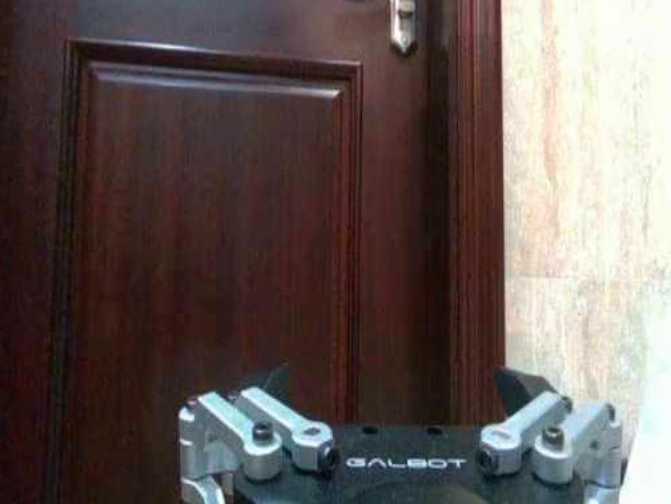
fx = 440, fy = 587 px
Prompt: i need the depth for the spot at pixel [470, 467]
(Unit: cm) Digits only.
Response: 12.2

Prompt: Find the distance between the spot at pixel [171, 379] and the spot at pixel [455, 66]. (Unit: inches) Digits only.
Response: 21.5

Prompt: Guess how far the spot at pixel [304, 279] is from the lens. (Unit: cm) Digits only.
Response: 68.8

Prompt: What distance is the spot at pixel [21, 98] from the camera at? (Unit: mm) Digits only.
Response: 660

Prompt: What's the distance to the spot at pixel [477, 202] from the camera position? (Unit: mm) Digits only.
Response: 591

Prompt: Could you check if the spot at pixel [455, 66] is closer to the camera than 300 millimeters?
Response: no

